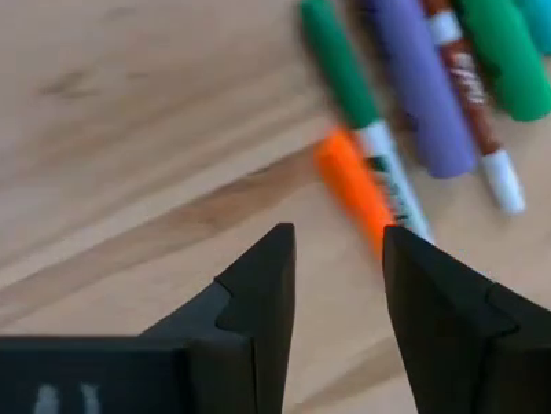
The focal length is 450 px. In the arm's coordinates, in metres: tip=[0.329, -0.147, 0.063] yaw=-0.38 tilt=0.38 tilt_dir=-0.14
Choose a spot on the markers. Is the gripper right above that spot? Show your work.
Markers: at (482, 43)
Spot straight below the gripper: (270, 180)
Error right in the image: about 0.079 m
Error up in the image: about 0.050 m
Image right, in the arm's axes = (cos(yaw), sin(yaw)) = (cos(-0.38), sin(-0.38)) = (0.929, -0.371)
Image up, in the arm's axes = (-sin(yaw), cos(yaw)) = (0.371, 0.929)
Move = error right * image right + error up * image up = 0.079 * (0.929, -0.371) + 0.050 * (0.371, 0.929) = (0.092, 0.017) m
Goal = tip + move = (0.329, -0.147) + (0.092, 0.017) = (0.421, -0.130) m
Length of the move = sqrt(0.092^2 + 0.017^2) = 0.094 m
Lined up (within 0.02 m)? 0.094 >= 0.02, so no
